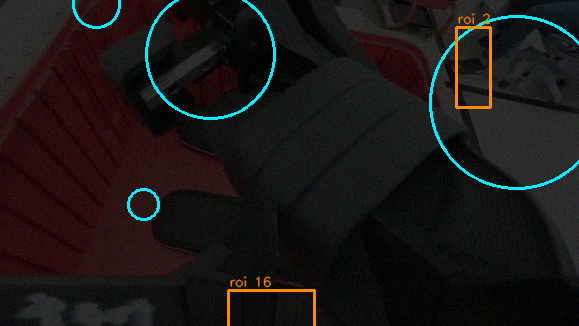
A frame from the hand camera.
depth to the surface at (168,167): 18.0 inches.
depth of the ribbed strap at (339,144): 4.6 inches.
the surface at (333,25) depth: 6.5 inches.
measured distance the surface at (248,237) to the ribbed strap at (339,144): 2.3 inches.
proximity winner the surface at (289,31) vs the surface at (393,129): The surface at (393,129).
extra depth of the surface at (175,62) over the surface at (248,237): 2.7 inches.
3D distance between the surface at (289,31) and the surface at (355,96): 2.2 inches.
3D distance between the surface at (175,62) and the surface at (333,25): 3.5 inches.
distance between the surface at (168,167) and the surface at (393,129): 16.3 inches.
